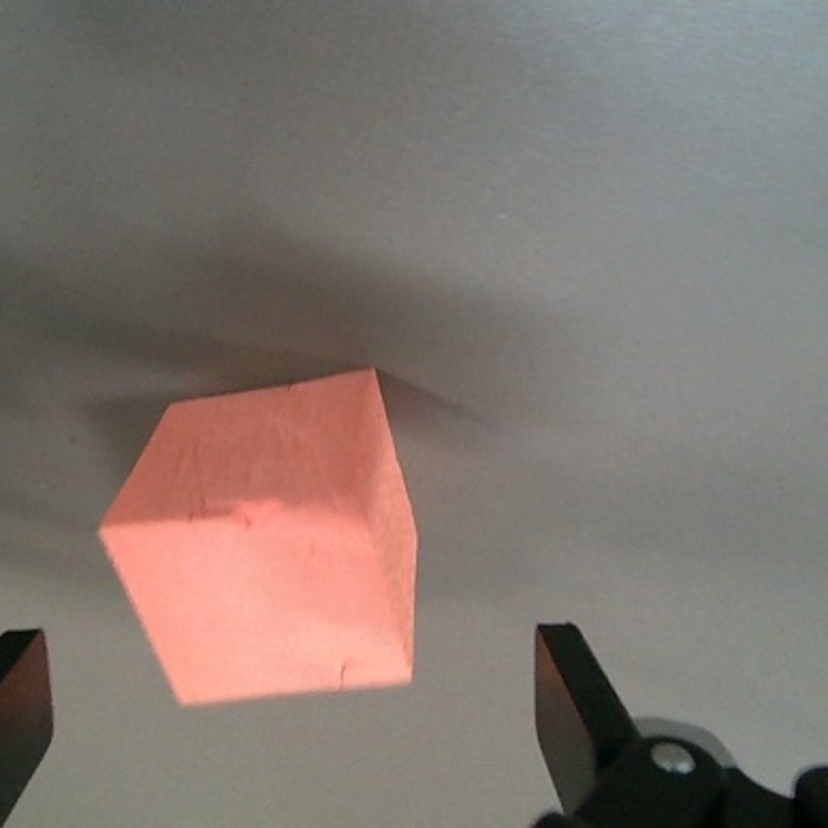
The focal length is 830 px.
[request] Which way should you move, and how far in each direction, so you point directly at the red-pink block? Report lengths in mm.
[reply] 9 millimeters to the left and 17 millimeters up in the gripper frame.
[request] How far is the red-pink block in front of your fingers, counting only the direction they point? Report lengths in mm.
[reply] The red-pink block is 25 millimeters ahead.
